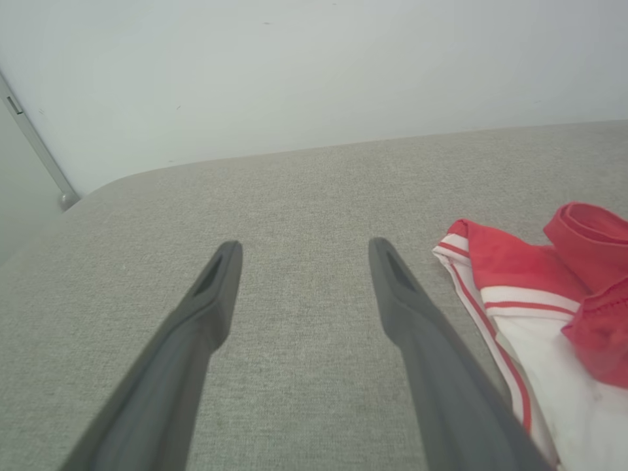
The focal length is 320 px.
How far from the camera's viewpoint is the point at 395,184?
0.332m

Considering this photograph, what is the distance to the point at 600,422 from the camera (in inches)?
5.46

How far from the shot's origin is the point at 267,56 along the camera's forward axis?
57.0cm

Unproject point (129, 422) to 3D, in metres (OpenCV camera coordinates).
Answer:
(-0.033, 0.034, 0.058)

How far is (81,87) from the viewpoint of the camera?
630 mm

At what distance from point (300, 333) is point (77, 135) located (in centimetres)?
76.6

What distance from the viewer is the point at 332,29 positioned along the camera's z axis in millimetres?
534

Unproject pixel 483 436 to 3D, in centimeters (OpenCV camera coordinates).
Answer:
(2.8, 3.4, 5.2)

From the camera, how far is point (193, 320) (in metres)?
0.079

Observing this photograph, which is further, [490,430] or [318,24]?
[318,24]

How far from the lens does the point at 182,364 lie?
71mm

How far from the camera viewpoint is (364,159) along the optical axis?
401 mm

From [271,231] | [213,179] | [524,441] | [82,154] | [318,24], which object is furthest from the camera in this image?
[82,154]

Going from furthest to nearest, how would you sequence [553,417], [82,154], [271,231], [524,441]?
[82,154] > [271,231] > [553,417] > [524,441]

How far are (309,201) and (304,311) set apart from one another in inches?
5.42

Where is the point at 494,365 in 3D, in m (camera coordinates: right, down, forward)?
(0.101, 0.072, 0.175)

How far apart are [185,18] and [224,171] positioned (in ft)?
1.066

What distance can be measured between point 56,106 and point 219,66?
37.9 cm

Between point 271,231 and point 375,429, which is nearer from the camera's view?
point 375,429

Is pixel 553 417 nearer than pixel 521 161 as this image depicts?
Yes

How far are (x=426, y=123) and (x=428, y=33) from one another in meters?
0.158

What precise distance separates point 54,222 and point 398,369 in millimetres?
466

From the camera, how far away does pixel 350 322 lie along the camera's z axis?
0.688 ft
